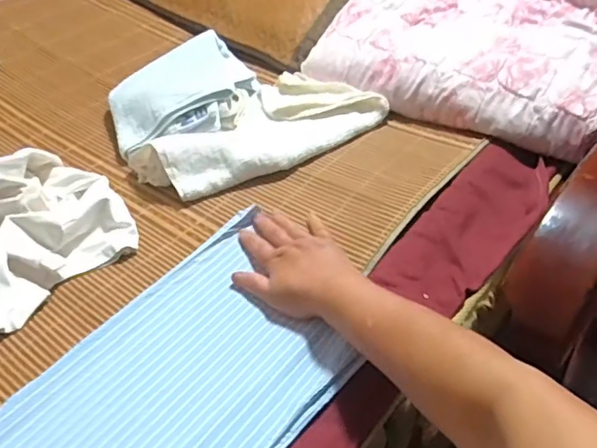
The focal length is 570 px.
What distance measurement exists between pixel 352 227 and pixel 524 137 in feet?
0.911

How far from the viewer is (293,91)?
0.846 m

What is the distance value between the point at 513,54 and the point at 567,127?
0.136 metres

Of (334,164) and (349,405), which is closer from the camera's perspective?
(349,405)

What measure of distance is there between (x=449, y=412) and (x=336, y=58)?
0.613 meters

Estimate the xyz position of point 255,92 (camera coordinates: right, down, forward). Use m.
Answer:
(-0.065, -0.203, 0.882)

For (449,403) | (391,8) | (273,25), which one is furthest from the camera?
(273,25)

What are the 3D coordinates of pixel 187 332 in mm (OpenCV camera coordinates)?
(-113, 112, 594)

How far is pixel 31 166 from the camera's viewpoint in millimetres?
721

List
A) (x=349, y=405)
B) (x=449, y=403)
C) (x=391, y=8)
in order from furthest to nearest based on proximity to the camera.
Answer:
(x=391, y=8)
(x=349, y=405)
(x=449, y=403)

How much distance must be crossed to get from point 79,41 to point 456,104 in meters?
0.715

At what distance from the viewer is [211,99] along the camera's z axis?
0.794m

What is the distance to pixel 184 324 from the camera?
0.599 m

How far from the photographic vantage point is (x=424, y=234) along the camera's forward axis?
641mm

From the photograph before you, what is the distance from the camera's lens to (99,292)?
0.651m

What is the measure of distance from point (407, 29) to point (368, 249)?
1.351ft

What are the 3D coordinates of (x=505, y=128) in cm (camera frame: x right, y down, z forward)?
(27.7, -12.7, 74.2)

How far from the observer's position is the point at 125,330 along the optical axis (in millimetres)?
585

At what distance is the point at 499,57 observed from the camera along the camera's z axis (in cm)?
76.5

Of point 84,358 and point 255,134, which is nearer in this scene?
point 84,358

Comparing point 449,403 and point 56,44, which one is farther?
point 56,44

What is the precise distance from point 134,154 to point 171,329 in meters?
0.302

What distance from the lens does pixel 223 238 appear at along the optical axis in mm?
676
